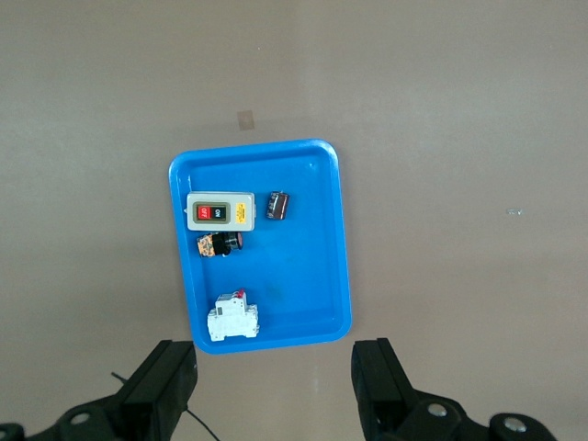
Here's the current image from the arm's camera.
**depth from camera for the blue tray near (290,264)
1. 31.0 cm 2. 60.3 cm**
2

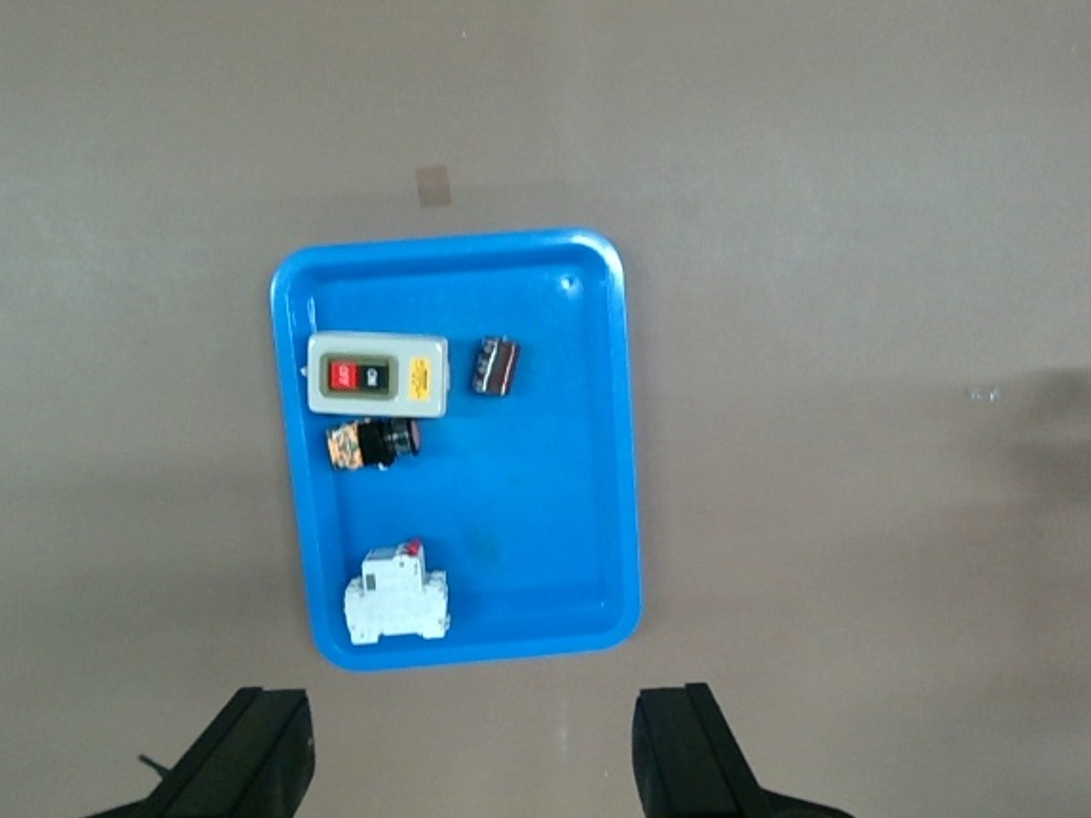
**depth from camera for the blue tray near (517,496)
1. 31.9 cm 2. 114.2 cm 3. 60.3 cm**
3

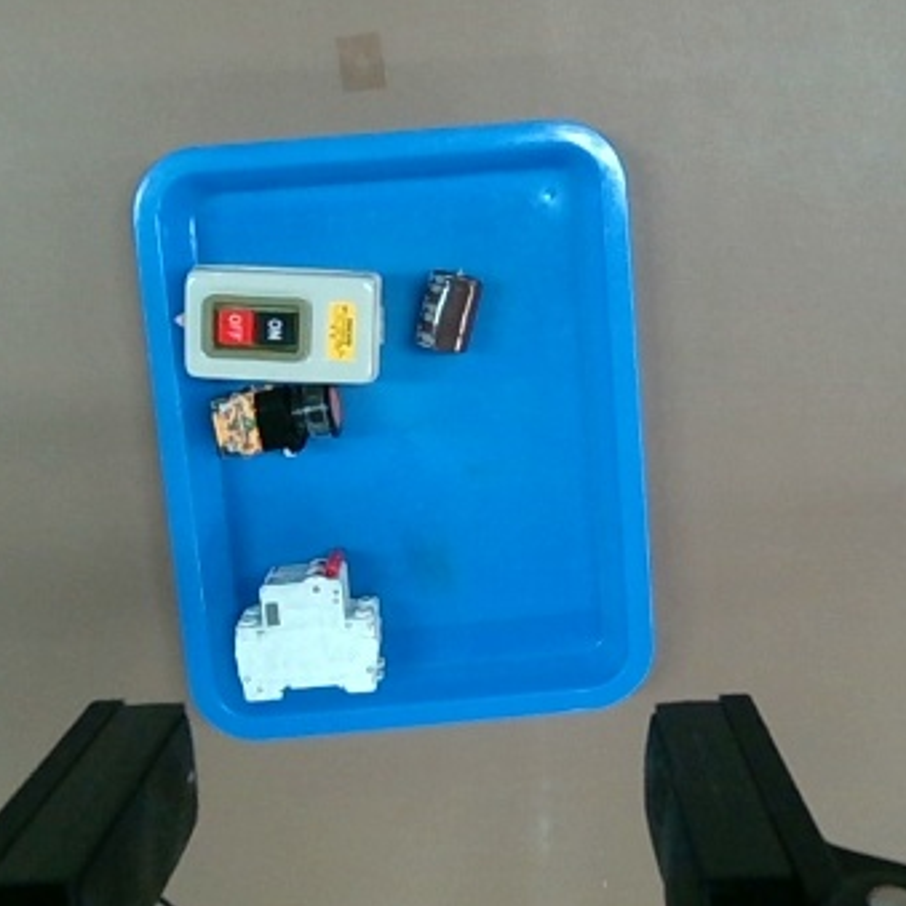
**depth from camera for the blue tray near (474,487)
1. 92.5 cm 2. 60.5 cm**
2

